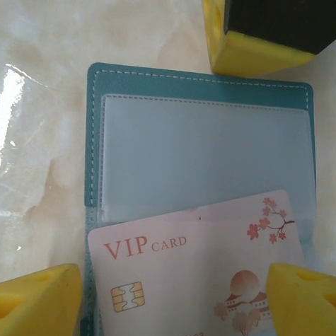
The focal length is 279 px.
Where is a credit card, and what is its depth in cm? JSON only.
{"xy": [194, 262], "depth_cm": 10.9}
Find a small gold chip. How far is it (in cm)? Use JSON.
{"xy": [128, 298], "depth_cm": 10.2}
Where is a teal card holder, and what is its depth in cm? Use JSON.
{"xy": [201, 135], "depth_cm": 13.0}
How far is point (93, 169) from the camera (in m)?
0.12
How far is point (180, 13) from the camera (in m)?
0.14
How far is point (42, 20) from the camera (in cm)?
12.4
